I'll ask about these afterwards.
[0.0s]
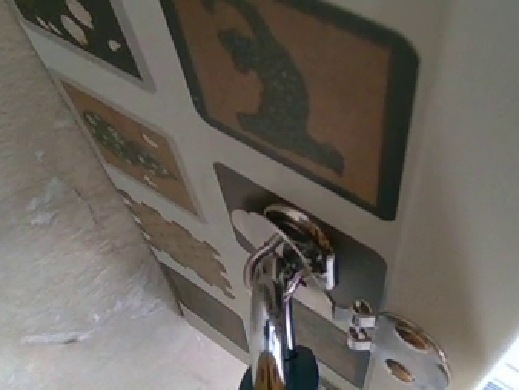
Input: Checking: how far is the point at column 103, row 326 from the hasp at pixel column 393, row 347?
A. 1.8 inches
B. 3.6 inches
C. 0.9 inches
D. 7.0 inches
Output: B
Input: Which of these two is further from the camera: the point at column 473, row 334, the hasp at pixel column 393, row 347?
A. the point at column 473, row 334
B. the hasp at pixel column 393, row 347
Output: B
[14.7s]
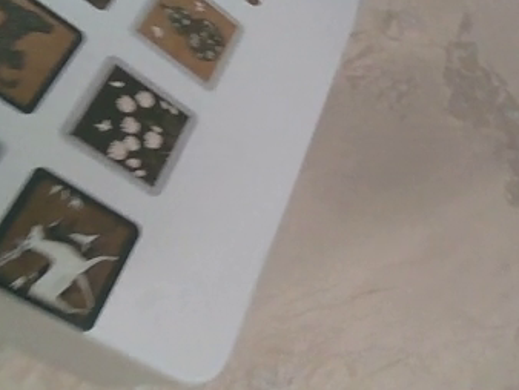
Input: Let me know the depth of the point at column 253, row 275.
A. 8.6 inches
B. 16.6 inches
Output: A
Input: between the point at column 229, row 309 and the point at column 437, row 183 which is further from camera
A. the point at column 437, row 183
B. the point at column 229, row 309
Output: A
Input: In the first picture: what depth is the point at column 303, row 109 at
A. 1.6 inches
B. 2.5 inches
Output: B
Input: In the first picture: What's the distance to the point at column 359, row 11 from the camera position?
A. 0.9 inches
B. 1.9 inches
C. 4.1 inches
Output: B
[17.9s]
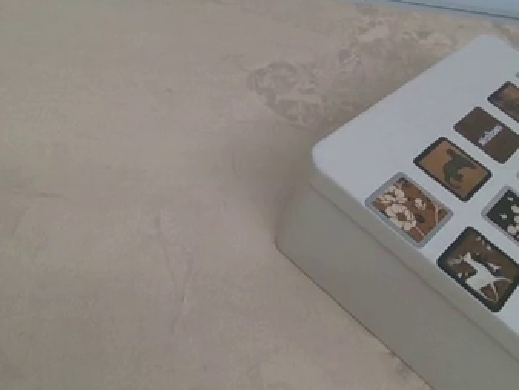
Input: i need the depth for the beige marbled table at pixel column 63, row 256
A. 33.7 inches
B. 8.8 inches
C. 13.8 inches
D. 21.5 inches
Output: C
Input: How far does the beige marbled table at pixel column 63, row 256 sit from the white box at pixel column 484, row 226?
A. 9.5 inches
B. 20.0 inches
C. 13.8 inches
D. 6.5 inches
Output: A
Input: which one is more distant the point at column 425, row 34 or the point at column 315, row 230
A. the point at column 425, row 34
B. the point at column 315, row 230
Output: A
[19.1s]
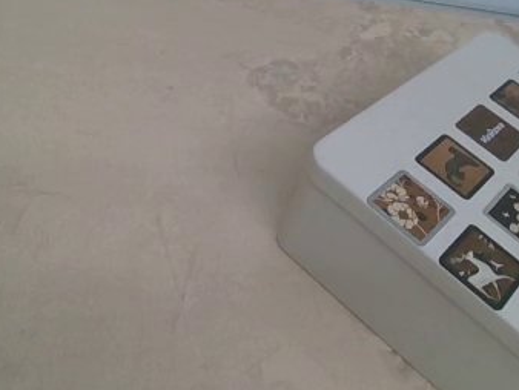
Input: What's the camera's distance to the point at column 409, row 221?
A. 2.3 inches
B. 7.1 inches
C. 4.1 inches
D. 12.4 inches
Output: D
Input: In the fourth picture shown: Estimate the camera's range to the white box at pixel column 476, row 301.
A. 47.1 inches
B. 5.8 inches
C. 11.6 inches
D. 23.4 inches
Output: C
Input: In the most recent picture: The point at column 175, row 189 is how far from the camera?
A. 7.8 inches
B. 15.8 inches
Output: B
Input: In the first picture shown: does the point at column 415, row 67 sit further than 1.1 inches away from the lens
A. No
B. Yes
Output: B
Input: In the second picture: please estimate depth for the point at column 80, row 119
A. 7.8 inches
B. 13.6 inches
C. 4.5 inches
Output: A
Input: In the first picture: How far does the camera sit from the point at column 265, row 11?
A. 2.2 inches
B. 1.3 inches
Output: A
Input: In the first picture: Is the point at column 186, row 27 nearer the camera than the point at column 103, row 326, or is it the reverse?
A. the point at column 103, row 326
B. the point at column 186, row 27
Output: B
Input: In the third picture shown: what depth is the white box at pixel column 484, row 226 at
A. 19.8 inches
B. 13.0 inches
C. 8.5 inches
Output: B
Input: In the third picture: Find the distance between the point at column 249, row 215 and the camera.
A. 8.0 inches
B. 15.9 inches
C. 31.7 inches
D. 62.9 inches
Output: B
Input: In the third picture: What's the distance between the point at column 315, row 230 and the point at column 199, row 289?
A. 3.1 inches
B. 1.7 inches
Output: A
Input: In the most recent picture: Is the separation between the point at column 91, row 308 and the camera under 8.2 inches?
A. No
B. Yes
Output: A
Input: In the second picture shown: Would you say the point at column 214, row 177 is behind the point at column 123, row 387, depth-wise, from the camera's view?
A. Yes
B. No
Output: B
